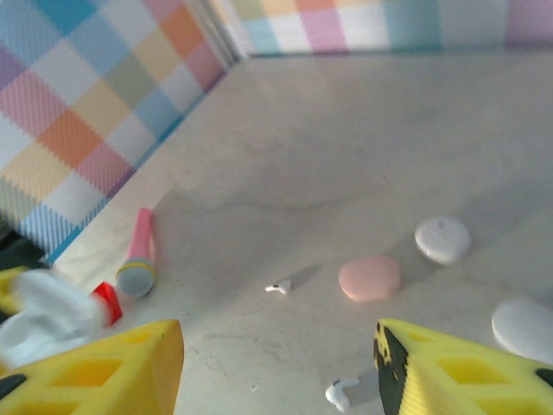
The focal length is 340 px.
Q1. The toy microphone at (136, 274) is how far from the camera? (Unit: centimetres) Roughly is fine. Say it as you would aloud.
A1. forty-seven centimetres

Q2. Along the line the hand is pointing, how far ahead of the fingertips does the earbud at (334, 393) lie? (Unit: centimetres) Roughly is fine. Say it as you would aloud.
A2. thirteen centimetres

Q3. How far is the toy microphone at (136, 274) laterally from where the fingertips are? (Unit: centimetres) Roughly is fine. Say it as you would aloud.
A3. left by nineteen centimetres

